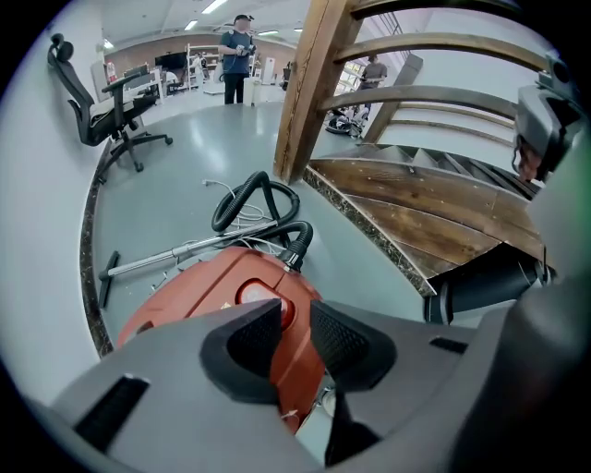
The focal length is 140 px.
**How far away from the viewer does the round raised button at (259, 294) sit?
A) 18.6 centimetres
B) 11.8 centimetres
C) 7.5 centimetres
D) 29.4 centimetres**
B)

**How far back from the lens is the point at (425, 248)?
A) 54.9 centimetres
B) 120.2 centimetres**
A)

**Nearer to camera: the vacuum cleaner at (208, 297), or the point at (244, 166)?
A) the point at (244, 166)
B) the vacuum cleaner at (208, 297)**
B)

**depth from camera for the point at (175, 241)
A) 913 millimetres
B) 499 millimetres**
B)

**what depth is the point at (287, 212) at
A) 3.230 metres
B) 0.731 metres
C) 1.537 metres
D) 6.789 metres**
B)

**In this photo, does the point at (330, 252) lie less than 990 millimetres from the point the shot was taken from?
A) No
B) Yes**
B)

